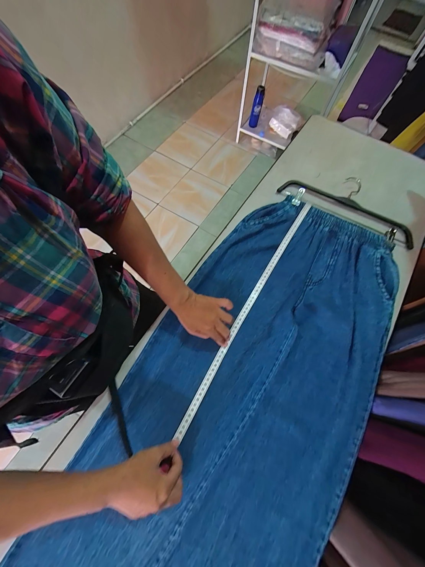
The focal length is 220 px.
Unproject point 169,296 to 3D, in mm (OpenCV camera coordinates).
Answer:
(-81, 25, 403)

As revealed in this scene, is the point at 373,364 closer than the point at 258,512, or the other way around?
the point at 258,512

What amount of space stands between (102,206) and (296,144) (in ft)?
2.081

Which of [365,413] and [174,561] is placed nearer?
[174,561]

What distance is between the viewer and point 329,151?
0.642m

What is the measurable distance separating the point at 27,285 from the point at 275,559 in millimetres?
527

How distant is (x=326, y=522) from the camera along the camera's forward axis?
0.357 meters

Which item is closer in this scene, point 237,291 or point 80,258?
point 80,258

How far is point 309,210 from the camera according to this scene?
1.828ft

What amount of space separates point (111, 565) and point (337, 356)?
512 mm

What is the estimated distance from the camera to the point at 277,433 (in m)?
0.403

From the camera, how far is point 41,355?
0.228m

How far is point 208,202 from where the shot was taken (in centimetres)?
145.9

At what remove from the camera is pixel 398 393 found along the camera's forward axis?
382mm

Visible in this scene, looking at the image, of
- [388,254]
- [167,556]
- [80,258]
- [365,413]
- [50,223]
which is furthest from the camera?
[388,254]

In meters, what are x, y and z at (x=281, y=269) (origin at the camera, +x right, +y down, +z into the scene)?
(0.162, -0.032, 0.504)

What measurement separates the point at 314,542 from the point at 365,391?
0.256 m

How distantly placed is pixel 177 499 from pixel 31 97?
0.500m

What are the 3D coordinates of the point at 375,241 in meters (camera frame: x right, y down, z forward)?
(0.401, -0.103, 0.529)

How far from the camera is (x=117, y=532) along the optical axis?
346 mm

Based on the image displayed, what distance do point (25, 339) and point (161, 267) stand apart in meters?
0.207

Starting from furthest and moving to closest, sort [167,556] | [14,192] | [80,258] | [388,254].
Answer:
1. [388,254]
2. [167,556]
3. [80,258]
4. [14,192]

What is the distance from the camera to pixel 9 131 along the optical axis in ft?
0.515
